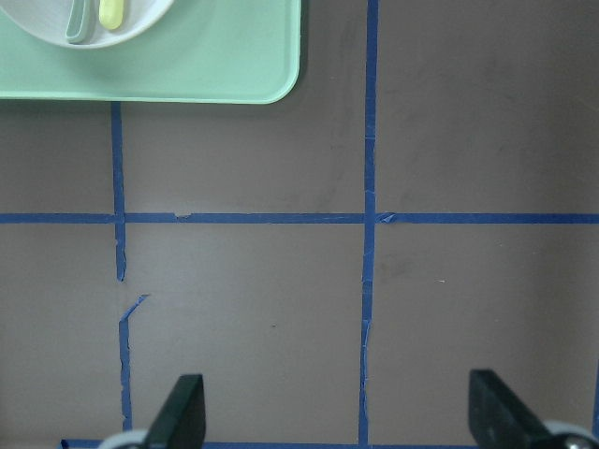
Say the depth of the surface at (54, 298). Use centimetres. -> Approx. 43.5 cm
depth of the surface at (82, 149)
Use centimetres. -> Approx. 41.7 cm
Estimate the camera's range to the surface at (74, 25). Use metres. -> Approx. 0.401 m
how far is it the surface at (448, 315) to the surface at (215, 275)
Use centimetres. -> Approx. 23.4 cm
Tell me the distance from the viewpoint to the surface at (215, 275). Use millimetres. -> Approx. 429 mm
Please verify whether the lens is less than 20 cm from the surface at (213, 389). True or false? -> False
